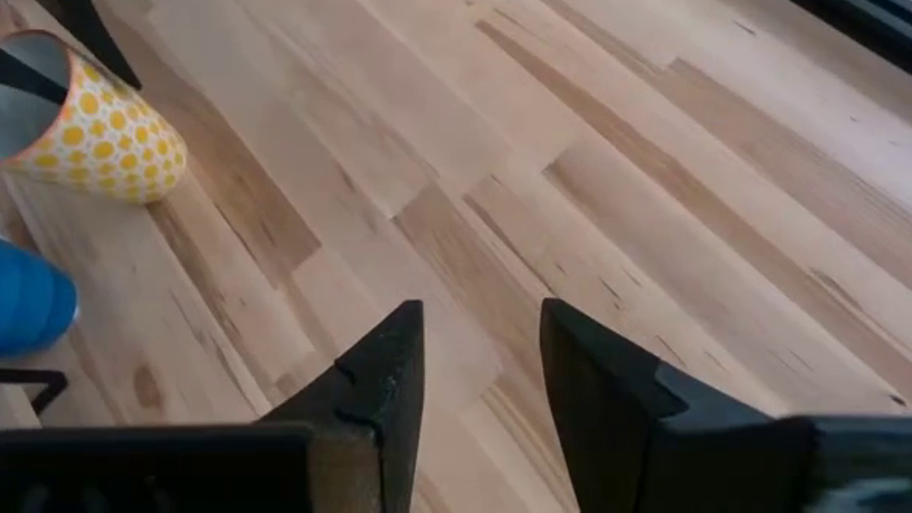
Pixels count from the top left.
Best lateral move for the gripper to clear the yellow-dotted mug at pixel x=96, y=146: right.
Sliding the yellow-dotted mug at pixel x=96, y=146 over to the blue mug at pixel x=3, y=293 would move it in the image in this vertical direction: down.
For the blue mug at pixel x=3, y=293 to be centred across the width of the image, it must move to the right.
